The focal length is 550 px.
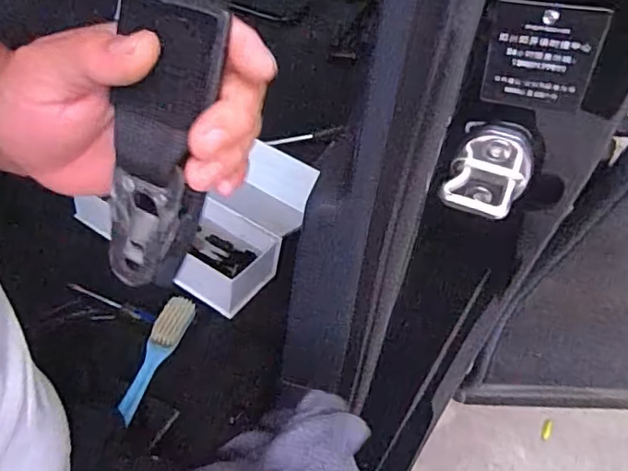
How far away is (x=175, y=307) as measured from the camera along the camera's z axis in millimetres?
756

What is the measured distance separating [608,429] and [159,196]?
124.6cm

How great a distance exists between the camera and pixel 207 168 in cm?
23.7

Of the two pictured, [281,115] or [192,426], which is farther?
[281,115]

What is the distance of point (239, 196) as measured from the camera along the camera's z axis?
2.929 feet

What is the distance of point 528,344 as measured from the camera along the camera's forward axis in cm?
65.1

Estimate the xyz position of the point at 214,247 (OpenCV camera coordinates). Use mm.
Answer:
(-153, 18, 832)

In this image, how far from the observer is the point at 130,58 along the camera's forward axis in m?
0.213

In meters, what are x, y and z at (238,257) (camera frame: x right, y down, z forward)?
(-0.116, 0.033, 0.828)

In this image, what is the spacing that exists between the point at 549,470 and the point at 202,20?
3.885 feet

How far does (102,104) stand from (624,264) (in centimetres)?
59.5

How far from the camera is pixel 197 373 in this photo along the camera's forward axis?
699mm

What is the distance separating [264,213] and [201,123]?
2.186 feet

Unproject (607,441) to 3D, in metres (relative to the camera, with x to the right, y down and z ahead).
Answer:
(0.613, 0.433, 1.186)

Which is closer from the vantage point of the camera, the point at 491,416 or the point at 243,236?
the point at 243,236

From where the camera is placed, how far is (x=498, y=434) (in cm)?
116.2

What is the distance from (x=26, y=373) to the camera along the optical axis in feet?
1.287

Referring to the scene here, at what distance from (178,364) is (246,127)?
53.3cm

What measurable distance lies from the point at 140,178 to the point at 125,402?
44.4 cm

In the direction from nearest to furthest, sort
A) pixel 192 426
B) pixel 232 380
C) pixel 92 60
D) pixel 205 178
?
pixel 92 60 → pixel 205 178 → pixel 192 426 → pixel 232 380

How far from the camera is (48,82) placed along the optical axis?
9.07 inches

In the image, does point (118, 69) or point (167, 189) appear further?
point (167, 189)

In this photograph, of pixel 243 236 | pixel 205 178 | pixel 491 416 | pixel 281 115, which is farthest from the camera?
pixel 491 416
